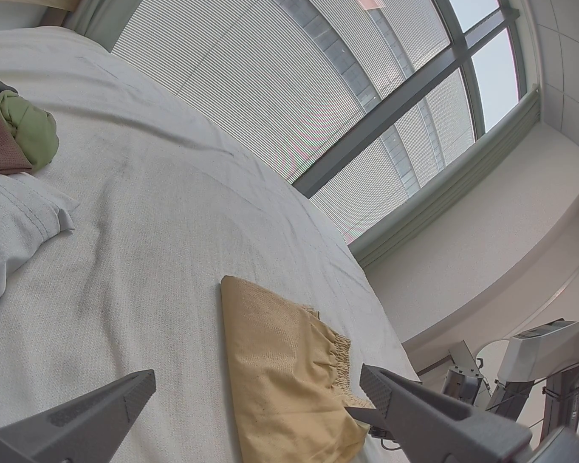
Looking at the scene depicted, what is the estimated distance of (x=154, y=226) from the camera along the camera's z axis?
0.249 m

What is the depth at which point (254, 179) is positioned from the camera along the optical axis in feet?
2.536

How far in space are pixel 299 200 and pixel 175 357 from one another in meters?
1.043

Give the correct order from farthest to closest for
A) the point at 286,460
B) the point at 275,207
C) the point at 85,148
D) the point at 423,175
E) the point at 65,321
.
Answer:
1. the point at 423,175
2. the point at 275,207
3. the point at 85,148
4. the point at 286,460
5. the point at 65,321

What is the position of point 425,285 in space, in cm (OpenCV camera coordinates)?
(119.5, 42.8, 175.8)

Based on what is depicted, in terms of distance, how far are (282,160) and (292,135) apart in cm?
16.6

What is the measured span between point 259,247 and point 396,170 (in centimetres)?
156.3

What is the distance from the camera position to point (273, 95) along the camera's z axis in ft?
3.615

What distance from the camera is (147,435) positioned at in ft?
0.315

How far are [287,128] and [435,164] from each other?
1331mm

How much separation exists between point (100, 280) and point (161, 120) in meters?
0.501

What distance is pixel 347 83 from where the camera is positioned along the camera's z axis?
1186mm

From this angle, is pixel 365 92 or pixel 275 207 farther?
pixel 365 92

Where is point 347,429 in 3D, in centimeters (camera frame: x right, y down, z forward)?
(7.9, 22.9, 19.8)

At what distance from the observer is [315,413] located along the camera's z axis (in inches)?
7.31

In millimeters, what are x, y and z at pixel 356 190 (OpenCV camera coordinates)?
(496, -309, 1628)

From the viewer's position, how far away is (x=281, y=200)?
33.91 inches

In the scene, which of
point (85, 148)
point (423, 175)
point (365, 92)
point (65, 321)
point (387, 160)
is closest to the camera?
point (65, 321)

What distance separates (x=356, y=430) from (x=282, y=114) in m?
1.337

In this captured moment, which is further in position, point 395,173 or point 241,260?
point 395,173

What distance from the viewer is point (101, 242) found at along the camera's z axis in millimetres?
173

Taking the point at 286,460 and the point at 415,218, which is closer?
the point at 286,460

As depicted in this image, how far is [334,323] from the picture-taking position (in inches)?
18.29
